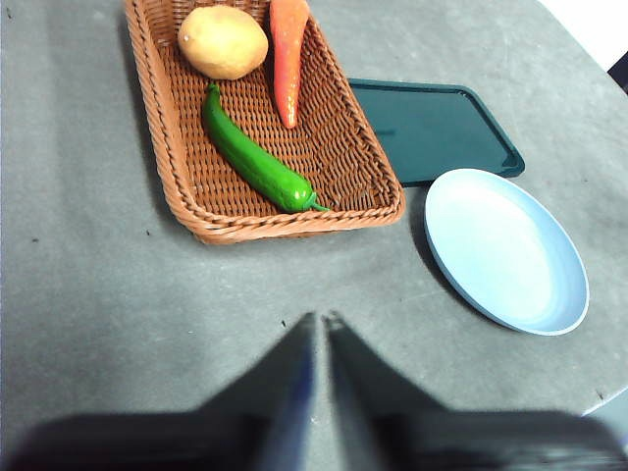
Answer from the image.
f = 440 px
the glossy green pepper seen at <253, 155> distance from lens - 0.374 m
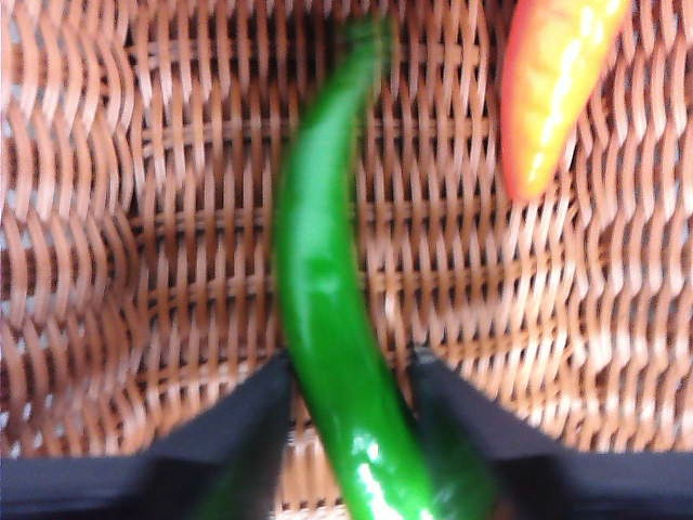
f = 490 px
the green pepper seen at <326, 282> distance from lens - 0.116 m
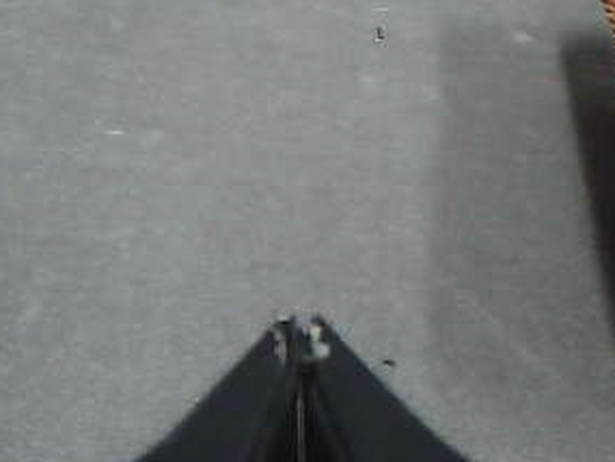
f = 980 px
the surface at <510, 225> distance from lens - 0.369 m
